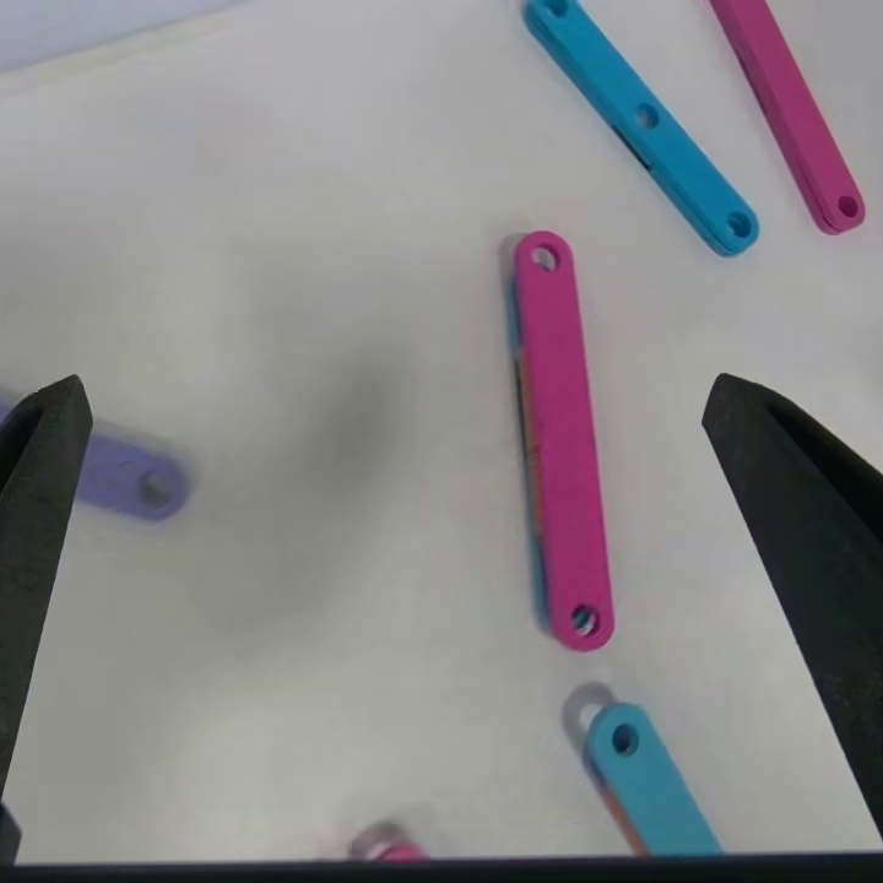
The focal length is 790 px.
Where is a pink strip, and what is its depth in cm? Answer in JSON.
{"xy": [562, 437], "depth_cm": 24.0}
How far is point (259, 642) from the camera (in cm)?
21.7
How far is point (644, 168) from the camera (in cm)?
28.1
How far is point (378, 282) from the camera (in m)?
0.247
